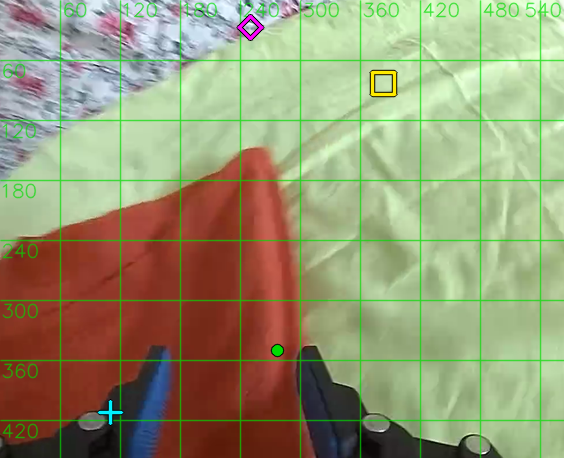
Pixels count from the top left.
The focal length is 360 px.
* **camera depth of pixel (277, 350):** 154 millimeters.
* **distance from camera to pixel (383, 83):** 255 millimeters.
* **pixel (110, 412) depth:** 72 millimeters.
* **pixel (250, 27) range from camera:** 354 millimeters.
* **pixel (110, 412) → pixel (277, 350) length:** 92 millimeters.
